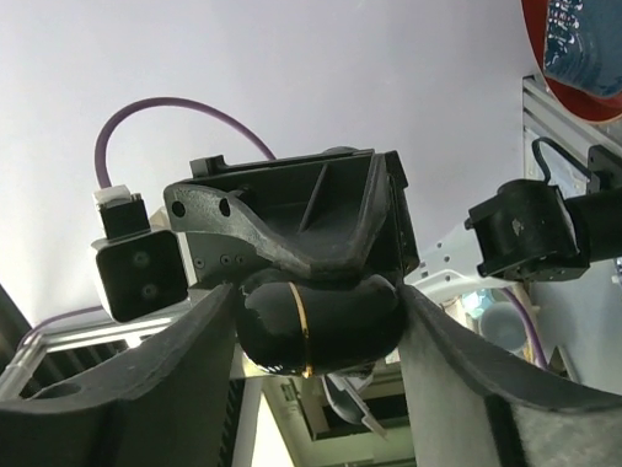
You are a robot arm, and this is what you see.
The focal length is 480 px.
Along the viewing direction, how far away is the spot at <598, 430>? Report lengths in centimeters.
around 4.2 cm
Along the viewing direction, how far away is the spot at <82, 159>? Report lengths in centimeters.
around 73.2 cm
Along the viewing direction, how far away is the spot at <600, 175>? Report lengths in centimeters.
around 47.6 cm
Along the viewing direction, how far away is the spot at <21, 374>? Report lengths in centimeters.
around 83.2 cm
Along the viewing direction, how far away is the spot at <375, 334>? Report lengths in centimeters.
around 12.5 cm
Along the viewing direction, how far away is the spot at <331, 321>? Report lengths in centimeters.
around 12.1 cm
